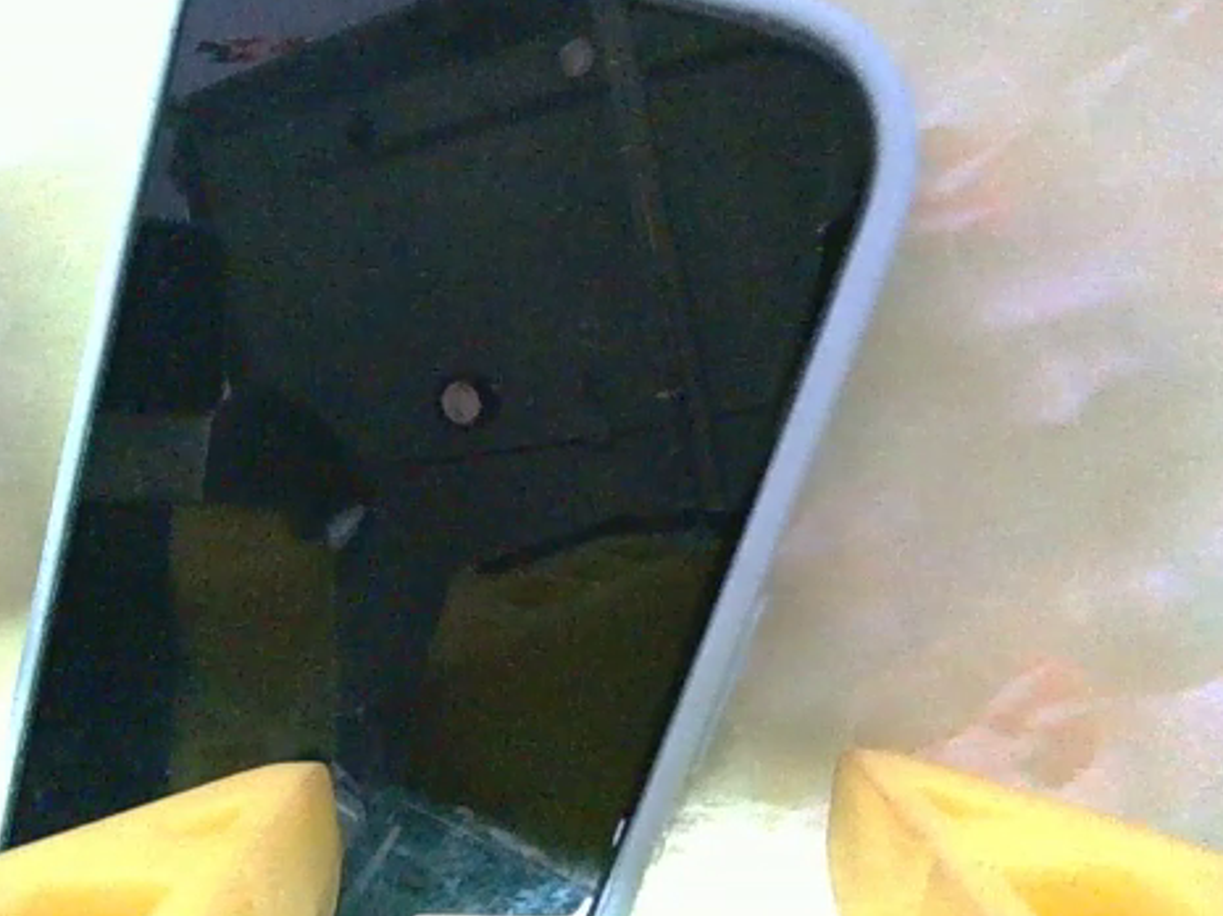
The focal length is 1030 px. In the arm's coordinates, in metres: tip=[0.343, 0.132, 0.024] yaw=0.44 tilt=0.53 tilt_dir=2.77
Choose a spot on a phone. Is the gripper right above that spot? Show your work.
Phone: at (495, 277)
Going straight down, the gripper lands at: (586, 803)
Gap right in the picture: about -0.007 m
Gap up in the picture: about 0.049 m
Picture right, in the arm's axes = (cos(yaw), sin(yaw)) = (cos(0.44), sin(0.44)) = (0.905, 0.426)
Picture up, in the arm's axes = (-sin(yaw), cos(yaw)) = (-0.426, 0.905)
Move = gap right * picture right + gap up * picture up = -0.007 * (0.905, 0.426) + 0.049 * (-0.426, 0.905) = (-0.027, 0.041) m
New position = tip + move = (0.343, 0.132) + (-0.027, 0.041) = (0.316, 0.173) m
Distance to move = sqrt((-0.027)^2 + 0.041^2) = 0.049 m
Lined up (within 0.02 m)? 0.049 >= 0.02, so no
